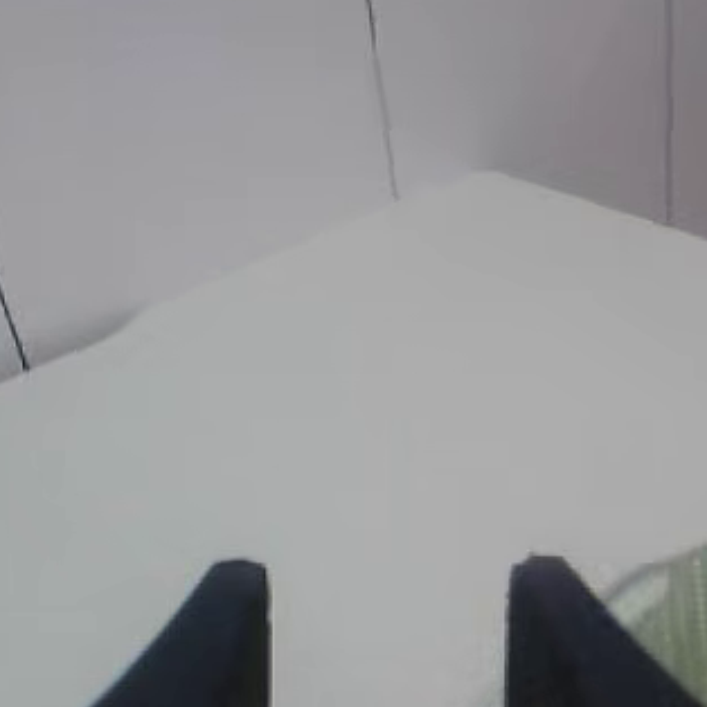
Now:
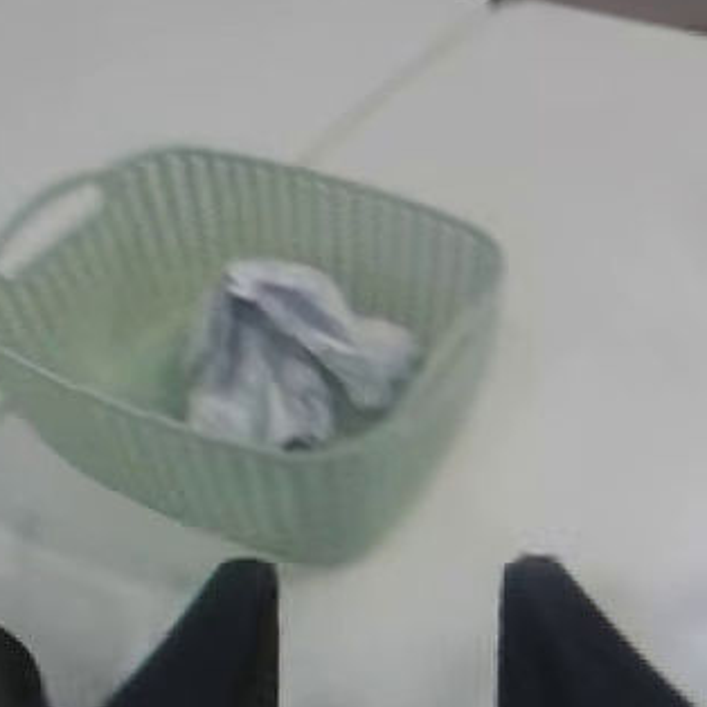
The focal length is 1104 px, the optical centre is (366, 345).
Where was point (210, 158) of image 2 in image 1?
out of view
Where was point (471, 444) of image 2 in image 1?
out of view
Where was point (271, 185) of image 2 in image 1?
out of view
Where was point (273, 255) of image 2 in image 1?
out of view
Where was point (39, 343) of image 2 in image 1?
out of view
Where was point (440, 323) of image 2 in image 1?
out of view
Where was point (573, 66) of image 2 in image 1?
out of view
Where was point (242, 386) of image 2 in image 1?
out of view
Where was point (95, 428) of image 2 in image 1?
out of view
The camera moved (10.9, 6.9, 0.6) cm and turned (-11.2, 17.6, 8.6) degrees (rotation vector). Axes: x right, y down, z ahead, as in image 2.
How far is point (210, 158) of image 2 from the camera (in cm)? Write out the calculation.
Same point in image 1: out of view, so can't triangulate
Depth by eye: about 52.9 cm
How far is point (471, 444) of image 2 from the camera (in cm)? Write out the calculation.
Same point in image 1: out of view, so can't triangulate
Depth by eye: about 49.7 cm
